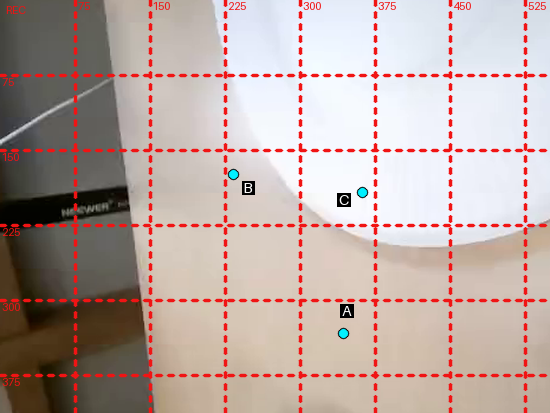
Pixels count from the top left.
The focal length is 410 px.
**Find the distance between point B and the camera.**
8.6 inches

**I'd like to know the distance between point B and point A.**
3.9 inches

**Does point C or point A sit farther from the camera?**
Point A

